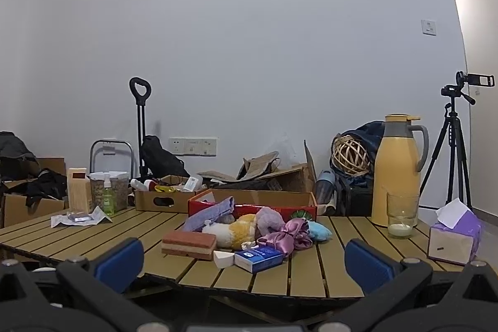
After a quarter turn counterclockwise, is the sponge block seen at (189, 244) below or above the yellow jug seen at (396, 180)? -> below
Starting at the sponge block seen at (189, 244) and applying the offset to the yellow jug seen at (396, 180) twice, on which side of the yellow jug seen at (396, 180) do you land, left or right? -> right
